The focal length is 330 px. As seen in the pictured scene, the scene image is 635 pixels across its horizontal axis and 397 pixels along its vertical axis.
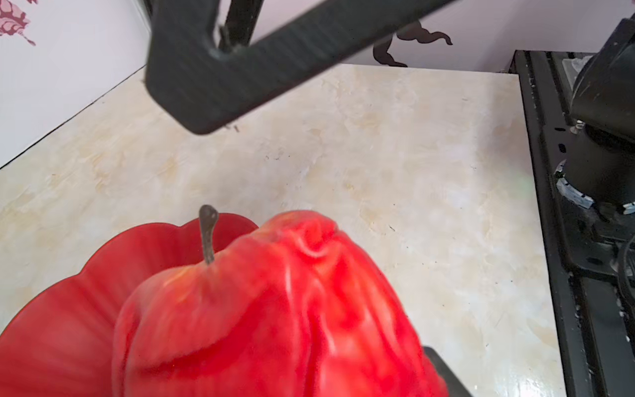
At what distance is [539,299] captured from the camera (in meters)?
0.30

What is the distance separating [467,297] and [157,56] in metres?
0.30

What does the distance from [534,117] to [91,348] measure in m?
0.56

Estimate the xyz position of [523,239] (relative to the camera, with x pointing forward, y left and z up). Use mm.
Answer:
(336, -193, -36)

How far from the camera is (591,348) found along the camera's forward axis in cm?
26.7

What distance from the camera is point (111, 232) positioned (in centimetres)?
36.7

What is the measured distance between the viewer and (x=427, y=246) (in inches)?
13.23

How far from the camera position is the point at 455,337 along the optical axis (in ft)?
0.91

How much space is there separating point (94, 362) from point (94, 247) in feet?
0.44

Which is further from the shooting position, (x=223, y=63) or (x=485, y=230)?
(x=485, y=230)

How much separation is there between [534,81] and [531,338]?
39.9 cm

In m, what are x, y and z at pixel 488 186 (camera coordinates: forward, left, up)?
(0.385, -0.186, 0.013)

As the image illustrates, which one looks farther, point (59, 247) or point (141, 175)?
point (141, 175)

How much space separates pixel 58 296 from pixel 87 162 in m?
0.27

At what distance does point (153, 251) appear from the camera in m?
0.30

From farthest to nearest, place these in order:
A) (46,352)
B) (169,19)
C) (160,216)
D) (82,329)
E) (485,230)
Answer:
(160,216), (485,230), (82,329), (46,352), (169,19)

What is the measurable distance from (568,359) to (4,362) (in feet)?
1.33

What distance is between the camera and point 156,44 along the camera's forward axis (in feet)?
0.19

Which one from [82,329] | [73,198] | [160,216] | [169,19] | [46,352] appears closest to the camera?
[169,19]

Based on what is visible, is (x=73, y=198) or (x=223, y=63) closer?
(x=223, y=63)

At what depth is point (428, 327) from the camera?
0.927 ft

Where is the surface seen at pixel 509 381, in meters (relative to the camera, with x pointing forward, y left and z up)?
(0.255, -0.135, -0.121)

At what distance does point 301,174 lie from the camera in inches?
16.38
